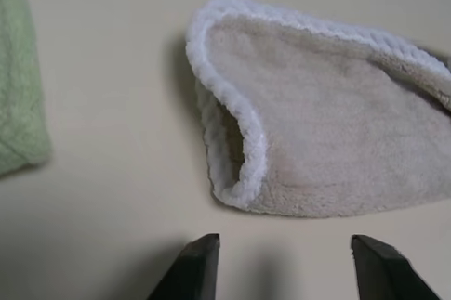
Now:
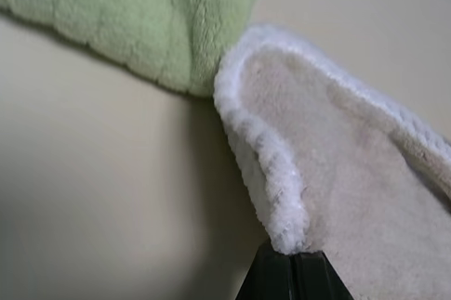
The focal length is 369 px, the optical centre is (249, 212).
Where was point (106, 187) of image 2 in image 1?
[161, 197]
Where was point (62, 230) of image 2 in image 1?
[146, 244]
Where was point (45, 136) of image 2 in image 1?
[97, 173]
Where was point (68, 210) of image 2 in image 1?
[142, 227]
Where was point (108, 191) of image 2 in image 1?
[164, 200]
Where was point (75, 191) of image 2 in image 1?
[141, 210]
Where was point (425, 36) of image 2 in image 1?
out of view
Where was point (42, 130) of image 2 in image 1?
[93, 169]
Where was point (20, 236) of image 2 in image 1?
[119, 260]
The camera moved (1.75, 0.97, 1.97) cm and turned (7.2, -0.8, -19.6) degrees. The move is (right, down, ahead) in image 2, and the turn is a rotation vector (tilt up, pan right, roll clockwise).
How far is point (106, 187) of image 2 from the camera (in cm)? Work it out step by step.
Same point in image 1: (161, 197)
Lens distortion: small
Corrected for the turn = (161, 197) rotated by (-7.2, 0.8, 19.6) degrees = (169, 215)
Disparity in x = 169 − 106 = 63 px
Pixels from centre = 169 − 249 = -80 px
Depth = (focal length × move right − pixels from centre × move ahead) / disparity = (369 × 1.75 − (-80) × 1.97) / 63 = (645.75 − (-157.6)) / 63 = 803.35 / 63 = 12.8 cm
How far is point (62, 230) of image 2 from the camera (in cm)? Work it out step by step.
Same point in image 1: (146, 244)
Lens distortion: small
Corrected for the turn = (146, 244) rotated by (-7.2, 0.8, 19.6) degrees = (137, 254)
Disparity in x = 137 − 62 = 75 px
Pixels from centre = 137 − 249 = -112 px
Depth = (focal length × move right − pixels from centre × move ahead) / disparity = (369 × 1.75 − (-112) × 1.97) / 75 = (645.75 − (-220.64)) / 75 = 866.39 / 75 = 11.6 cm
